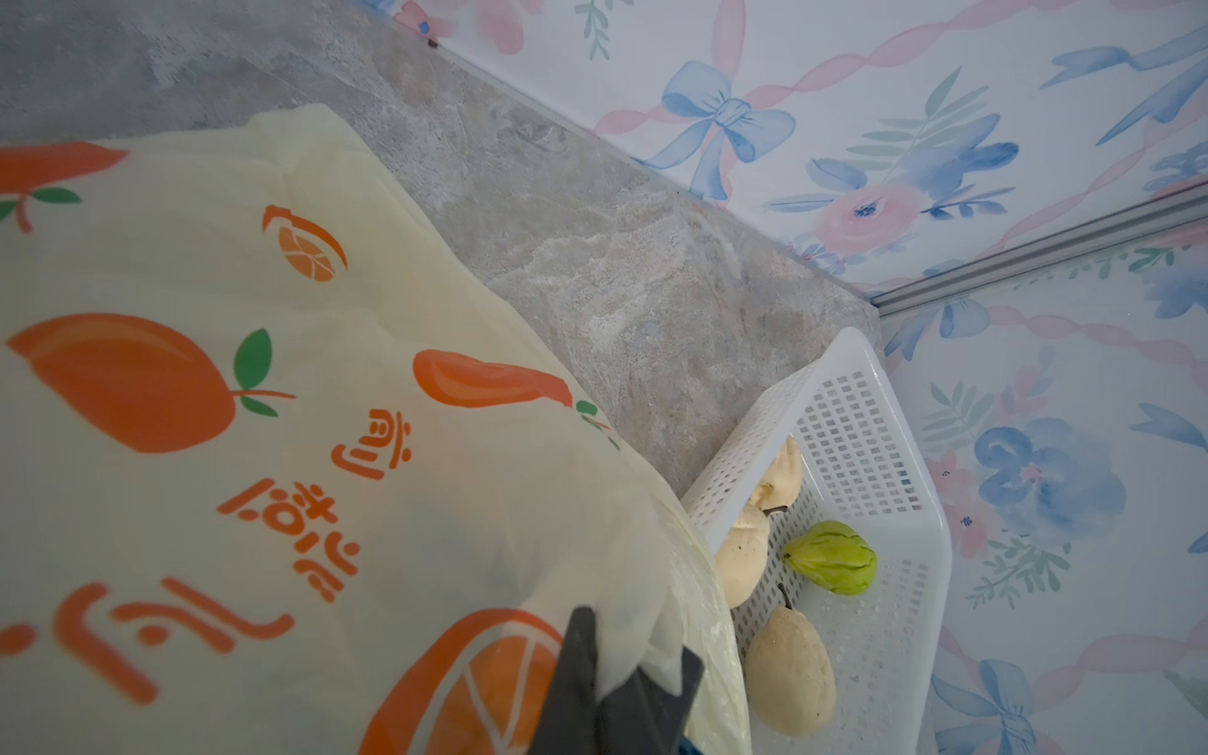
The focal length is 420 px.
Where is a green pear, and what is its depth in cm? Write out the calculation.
Location: (833, 556)
Edges: (817, 584), (849, 527)
Span in the image = √((849 − 817)² + (584 − 527)²) = 65 px
True span ≈ 6.3 cm
Depth = focal length × true span / span in the image = 420 × 6.3 / 65 = 40.7 cm
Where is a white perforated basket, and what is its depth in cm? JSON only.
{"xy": [849, 352], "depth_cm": 40.7}
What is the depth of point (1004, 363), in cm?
58.4
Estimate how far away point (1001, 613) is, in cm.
55.0
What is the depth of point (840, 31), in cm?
32.7
